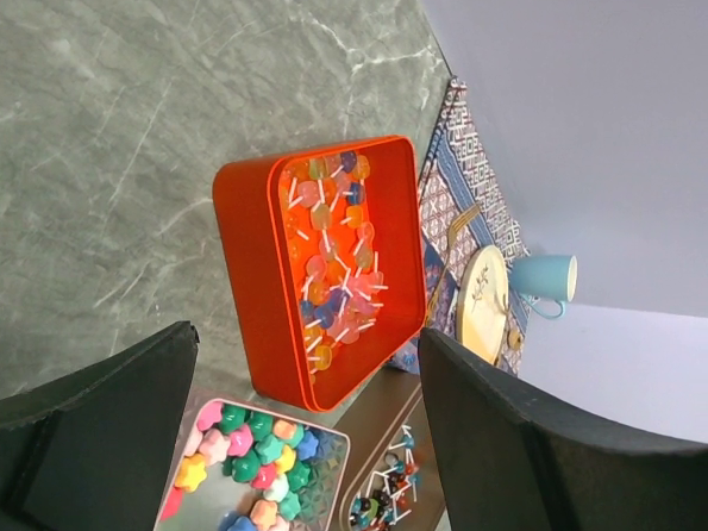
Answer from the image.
Q1. how far do I still have to push forward to be even with the orange tray near 250,266
a) 5 inches b) 3 inches
A1. a

Q2. Based on this wrist cam shot, is the orange tray near 250,266 left of where the TCP is now?
a) Yes b) No
A2. a

Q3. Is the chunky candies near 250,449 sitting left or right of the fingertips?
a) left b) right
A3. a

